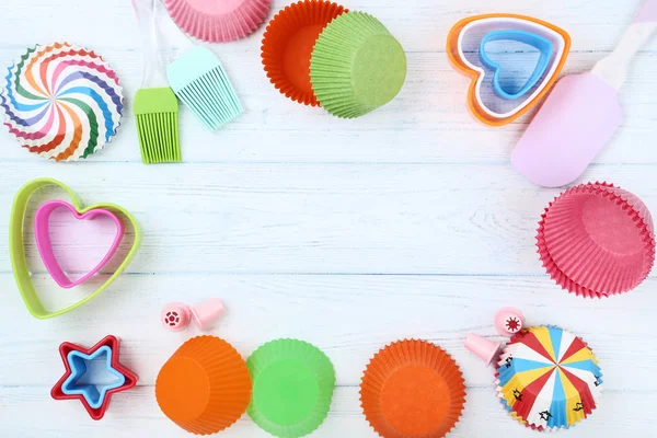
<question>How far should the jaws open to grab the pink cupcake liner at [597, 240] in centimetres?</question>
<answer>7.4 centimeters</answer>
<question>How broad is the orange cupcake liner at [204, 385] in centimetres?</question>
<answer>6.2 centimeters</answer>
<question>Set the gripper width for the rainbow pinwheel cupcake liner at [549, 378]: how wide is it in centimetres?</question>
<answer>7.0 centimeters</answer>
